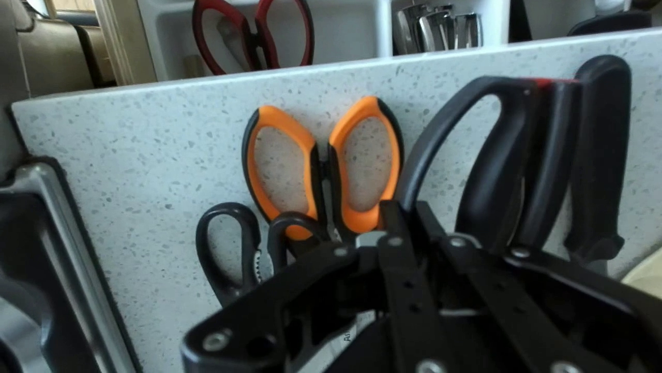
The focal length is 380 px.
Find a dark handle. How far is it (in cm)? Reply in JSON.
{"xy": [593, 241], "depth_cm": 24.4}
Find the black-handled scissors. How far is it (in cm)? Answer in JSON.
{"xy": [228, 290], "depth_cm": 24.1}
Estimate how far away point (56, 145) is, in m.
0.21
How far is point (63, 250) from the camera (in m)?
0.22
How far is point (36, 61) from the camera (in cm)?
23.0
